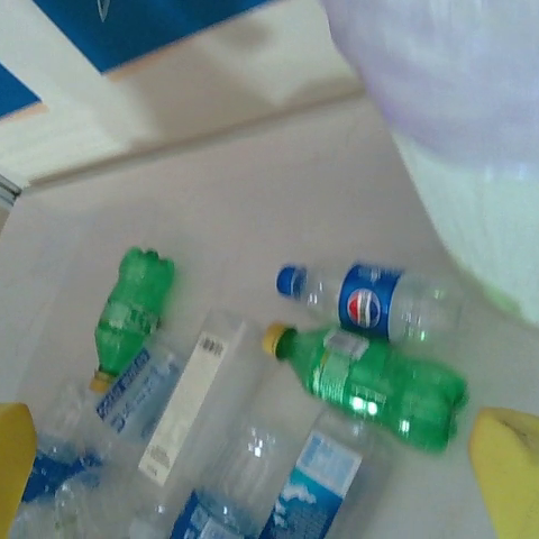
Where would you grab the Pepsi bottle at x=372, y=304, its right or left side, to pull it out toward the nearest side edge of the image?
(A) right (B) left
(A)
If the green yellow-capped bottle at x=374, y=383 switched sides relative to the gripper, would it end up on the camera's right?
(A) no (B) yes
(A)
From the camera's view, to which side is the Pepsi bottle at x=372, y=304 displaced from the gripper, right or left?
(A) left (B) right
(B)
